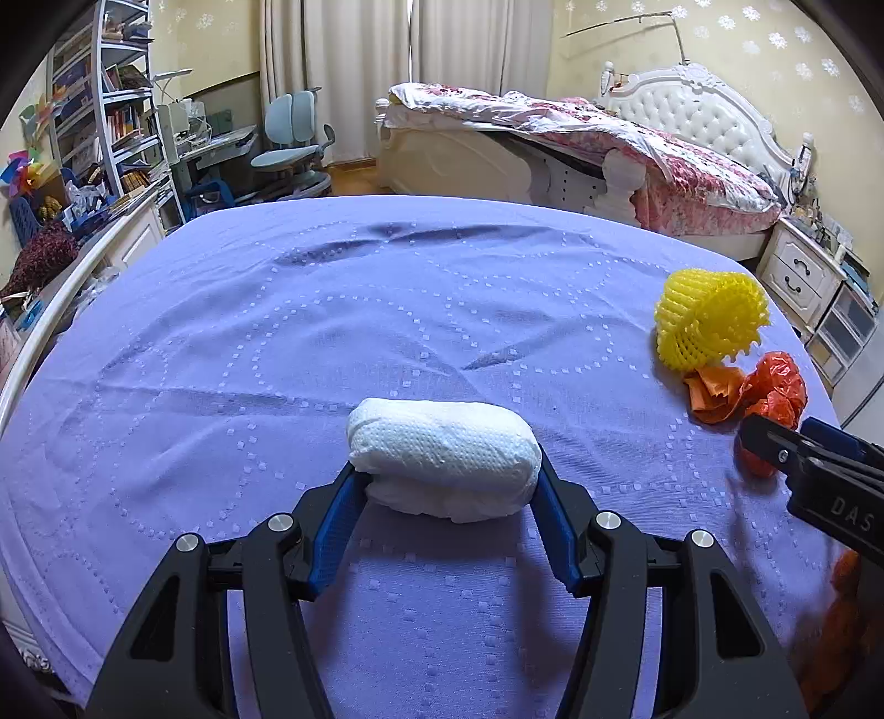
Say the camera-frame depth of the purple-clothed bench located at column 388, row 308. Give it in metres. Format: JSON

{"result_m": 0.200}

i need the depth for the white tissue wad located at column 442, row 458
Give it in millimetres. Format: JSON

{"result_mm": 95}

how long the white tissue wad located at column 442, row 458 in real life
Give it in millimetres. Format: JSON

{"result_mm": 58}

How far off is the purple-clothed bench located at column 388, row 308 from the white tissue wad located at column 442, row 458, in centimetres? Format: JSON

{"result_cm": 12.7}

